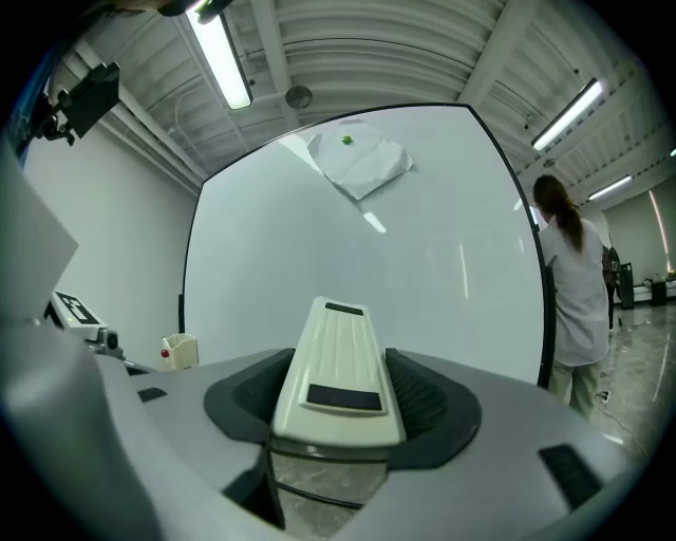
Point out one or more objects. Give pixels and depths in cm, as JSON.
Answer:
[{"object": "eraser", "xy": [338, 366], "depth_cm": 7.1}]

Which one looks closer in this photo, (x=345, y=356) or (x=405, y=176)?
(x=345, y=356)

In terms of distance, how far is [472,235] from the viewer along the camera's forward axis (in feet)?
0.92

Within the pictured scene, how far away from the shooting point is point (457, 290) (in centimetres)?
27.5

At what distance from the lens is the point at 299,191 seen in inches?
16.27

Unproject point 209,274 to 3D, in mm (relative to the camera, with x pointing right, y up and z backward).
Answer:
(-465, -16, -481)

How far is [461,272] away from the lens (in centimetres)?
27.8

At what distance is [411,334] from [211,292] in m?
0.61

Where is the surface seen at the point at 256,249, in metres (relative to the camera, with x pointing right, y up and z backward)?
(-0.238, 0.057, -0.425)

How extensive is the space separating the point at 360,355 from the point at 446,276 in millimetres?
289

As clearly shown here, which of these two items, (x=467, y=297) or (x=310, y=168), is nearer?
(x=467, y=297)

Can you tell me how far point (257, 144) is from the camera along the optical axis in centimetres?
150.0

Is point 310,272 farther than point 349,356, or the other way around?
point 310,272

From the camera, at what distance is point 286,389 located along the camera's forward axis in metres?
0.06

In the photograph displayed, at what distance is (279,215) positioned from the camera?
1.376 ft

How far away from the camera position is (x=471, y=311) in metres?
0.26

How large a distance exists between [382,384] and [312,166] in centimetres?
51.2

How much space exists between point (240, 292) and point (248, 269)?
0.07 meters
